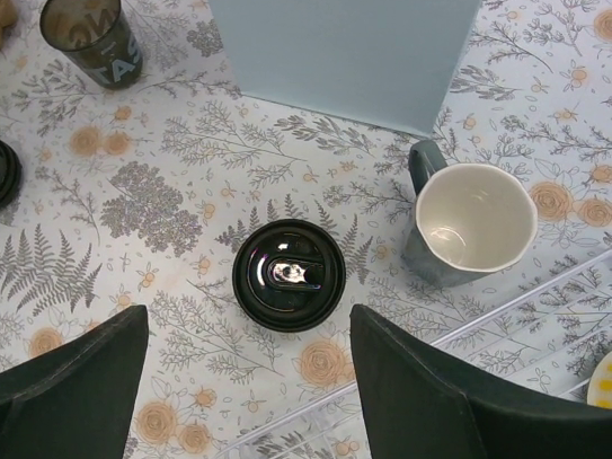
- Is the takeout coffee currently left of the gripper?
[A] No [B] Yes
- [A] No
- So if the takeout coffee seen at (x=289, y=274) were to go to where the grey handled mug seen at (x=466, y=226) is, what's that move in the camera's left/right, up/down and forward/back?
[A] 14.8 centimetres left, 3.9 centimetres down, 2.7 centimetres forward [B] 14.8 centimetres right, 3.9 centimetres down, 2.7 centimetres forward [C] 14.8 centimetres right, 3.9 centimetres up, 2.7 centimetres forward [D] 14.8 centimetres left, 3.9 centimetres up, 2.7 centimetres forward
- [C] 14.8 centimetres right, 3.9 centimetres up, 2.7 centimetres forward
